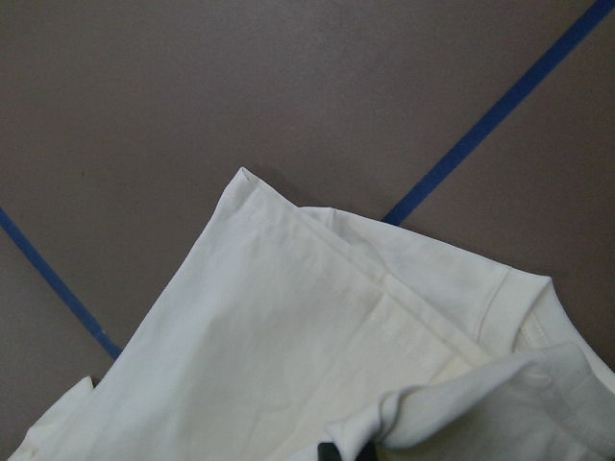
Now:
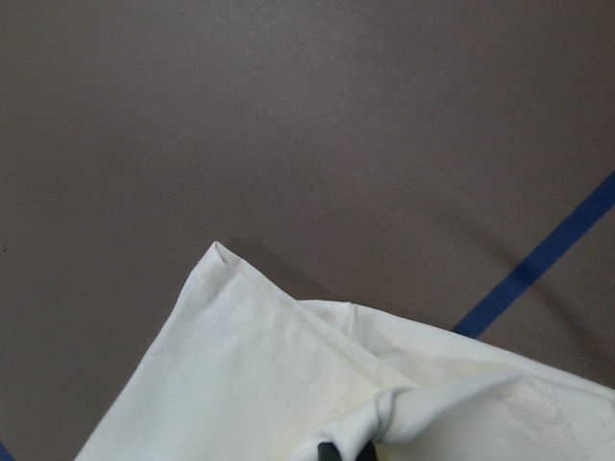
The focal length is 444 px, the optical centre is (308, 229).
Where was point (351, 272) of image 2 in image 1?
[333, 187]
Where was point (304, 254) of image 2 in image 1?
[302, 175]
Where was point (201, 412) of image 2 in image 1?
[231, 281]
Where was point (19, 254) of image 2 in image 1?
[109, 178]
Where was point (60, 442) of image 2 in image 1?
[136, 304]
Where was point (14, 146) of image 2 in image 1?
[105, 103]
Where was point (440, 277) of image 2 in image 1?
[394, 189]
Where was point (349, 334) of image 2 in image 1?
[330, 227]
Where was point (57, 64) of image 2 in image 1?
[134, 45]
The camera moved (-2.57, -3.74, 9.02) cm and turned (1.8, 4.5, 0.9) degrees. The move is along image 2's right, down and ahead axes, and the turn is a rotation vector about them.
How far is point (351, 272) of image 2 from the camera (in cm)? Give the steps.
In image 1: (333, 187)
Lens distortion: small
With the camera's turn undone = (333, 187) rotated by (-1.8, -4.5, -0.9) degrees = (298, 201)
Shift in y = 201 - 272 = -71 px
Pixels from centre = 201 - 229 = -28 px
Depth = (focal length * move down - pixels from centre * move ahead) / shift = (444 * (-3.74) - (-28) * 9.02) / (-71) = (-1660.56 - (-252.56)) / (-71) = -1408 / (-71) = 19.8 cm
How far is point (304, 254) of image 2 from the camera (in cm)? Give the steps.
In image 1: (302, 175)
Lens distortion: small
With the camera's turn undone = (302, 175) rotated by (-1.8, -4.5, -0.9) degrees = (266, 189)
Shift in y = 189 - 254 = -65 px
Pixels from centre = 189 - 229 = -40 px
Depth = (focal length * move down - pixels from centre * move ahead) / shift = (444 * (-3.74) - (-40) * 9.02) / (-65) = (-1660.56 - (-360.8)) / (-65) = -1299.76 / (-65) = 20.0 cm
